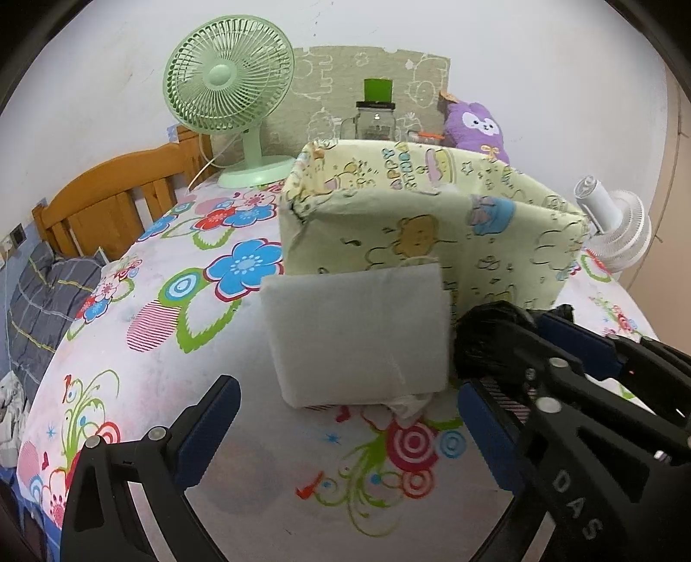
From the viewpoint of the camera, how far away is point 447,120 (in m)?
0.447

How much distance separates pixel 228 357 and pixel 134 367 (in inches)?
3.27

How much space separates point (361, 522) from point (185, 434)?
88 mm

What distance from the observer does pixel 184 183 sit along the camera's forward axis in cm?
54.9

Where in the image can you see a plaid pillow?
[47,294]

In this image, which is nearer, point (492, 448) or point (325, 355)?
point (492, 448)

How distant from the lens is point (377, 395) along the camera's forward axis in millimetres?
128

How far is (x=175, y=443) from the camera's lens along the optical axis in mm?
60

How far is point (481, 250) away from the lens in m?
0.126

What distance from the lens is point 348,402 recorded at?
5.12 inches

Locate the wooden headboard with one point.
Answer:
(112, 194)

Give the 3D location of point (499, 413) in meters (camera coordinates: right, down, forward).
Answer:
(0.049, 0.036, 0.071)

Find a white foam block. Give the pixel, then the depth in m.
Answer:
[358, 333], 0.119 m

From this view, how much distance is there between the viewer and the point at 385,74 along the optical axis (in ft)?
1.367

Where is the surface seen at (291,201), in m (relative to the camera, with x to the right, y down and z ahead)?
(-0.023, -0.041, 0.102)

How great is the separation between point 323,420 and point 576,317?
0.792ft

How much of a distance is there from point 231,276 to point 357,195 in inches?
6.53

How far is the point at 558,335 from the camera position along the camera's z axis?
0.321 ft

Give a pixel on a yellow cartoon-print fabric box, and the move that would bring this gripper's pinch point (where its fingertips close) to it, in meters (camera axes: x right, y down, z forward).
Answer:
(388, 216), offset (0.017, -0.071, -0.023)

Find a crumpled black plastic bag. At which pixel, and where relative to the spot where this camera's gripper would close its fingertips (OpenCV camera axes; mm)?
[484, 342], offset (69, -14, -9)

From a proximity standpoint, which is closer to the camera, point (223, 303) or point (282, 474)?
point (282, 474)

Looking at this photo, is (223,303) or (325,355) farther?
(223,303)
